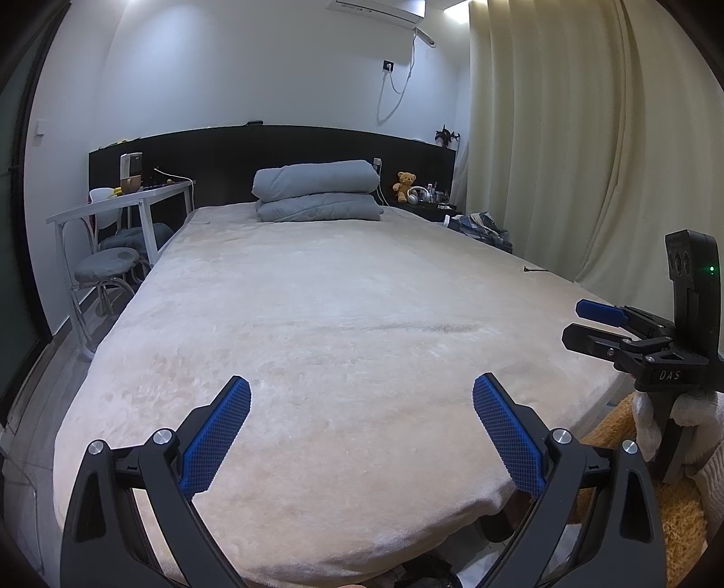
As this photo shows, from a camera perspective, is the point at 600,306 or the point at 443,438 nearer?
the point at 600,306

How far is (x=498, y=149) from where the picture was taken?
5.383ft

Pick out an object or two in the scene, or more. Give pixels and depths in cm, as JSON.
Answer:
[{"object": "bed", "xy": [317, 317], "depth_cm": 51.8}]

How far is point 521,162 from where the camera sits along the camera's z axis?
150.0cm

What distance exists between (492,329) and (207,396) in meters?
0.525

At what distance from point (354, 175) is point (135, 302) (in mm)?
1228

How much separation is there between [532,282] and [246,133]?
1.915 meters

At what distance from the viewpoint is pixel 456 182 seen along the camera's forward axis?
86.71 inches

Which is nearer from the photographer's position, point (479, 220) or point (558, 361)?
point (558, 361)

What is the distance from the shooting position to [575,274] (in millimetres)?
1214

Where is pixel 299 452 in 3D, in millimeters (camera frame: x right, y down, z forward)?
(-70, 164, 267)

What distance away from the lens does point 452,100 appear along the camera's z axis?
2.024 metres

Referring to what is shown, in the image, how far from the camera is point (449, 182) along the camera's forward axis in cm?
233.4

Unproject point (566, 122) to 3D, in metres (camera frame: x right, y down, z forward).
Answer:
(1.183, -1.053, 1.051)

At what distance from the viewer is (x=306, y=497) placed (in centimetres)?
22.3

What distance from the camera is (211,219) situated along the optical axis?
1.300 m

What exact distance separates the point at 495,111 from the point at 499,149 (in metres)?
0.311

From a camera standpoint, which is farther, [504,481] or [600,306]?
[504,481]
